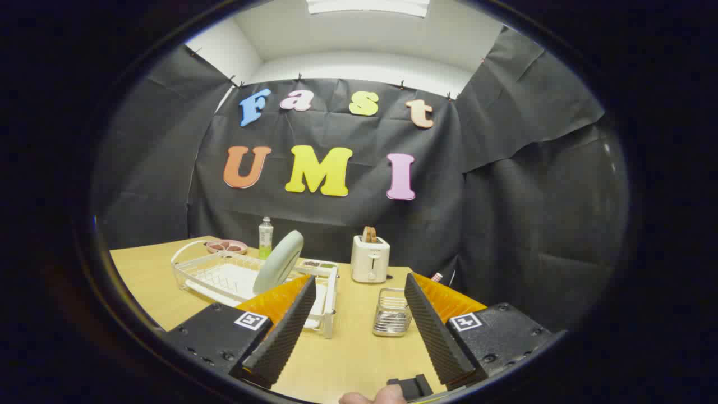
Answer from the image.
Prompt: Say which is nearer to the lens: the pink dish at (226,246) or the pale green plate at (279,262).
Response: the pale green plate

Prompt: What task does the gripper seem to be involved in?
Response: It seems to be handling a pale green plate at the dish rack.

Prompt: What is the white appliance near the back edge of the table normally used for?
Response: Toasting bread

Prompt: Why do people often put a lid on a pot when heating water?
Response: A lid traps heat so the water boils faster.

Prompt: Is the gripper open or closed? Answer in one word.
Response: Open

